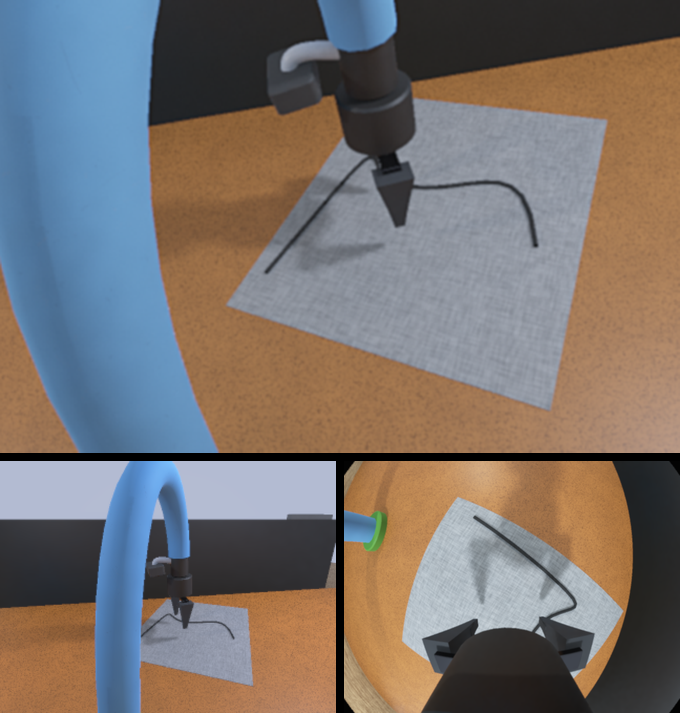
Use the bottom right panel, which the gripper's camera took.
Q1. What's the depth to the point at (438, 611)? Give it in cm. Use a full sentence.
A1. Along the camera's viewing axis, the point at (438, 611) is 17.6 cm out.

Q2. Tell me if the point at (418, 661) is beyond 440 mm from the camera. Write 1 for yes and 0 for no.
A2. 0

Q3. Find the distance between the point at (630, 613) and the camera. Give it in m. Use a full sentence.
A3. Relative to the camera, the point at (630, 613) sits at a depth of 0.328 m.

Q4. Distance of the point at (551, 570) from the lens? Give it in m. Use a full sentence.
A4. The camera sees the point at (551, 570) at a depth of 0.175 m.

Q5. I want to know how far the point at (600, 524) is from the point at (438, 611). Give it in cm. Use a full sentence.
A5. The real-world distance between the point at (600, 524) and the point at (438, 611) is approximately 31.7 cm.

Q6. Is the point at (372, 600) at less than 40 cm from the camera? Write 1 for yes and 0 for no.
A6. 1

